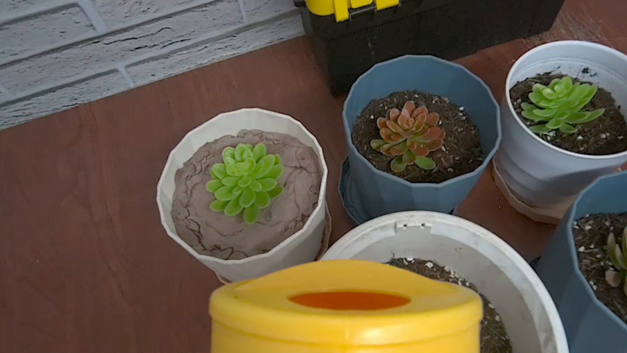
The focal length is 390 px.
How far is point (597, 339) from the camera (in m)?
0.29
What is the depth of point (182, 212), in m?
0.33
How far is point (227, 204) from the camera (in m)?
0.32
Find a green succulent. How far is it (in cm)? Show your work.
Position in the image: (246, 187)
Endpoints: (234, 215), (260, 143)
Apparent size = sqrt((260 - 234)^2 + (215 - 143)^2) = 77 px
True size ≈ 6.2 cm
Depth = focal length * true size / apparent size = 390 * 6.2 / 77 = 31.4 cm
